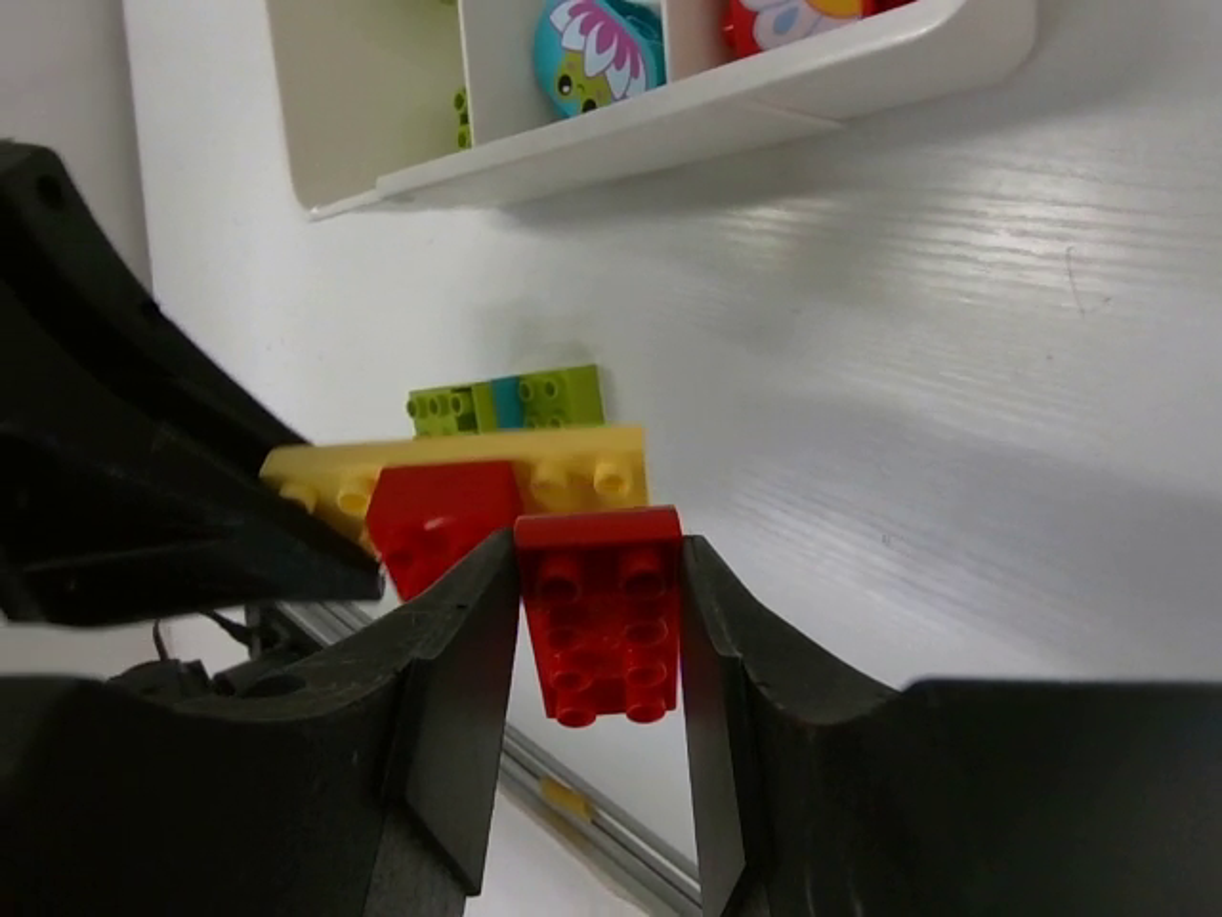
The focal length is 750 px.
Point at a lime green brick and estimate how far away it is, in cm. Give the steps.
Location: (558, 396)
Opposite edges: (523, 404), (600, 394)
Size in pixels = sqrt((600 - 523)^2 + (404 - 394)^2) = 78 px
Physical size: about 3.5 cm
Depth = focal length * physical size / size in pixels = 750 * 3.5 / 78 = 33.7 cm
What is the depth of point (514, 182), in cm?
26.8
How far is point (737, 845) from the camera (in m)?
0.068
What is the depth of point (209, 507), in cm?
17.0
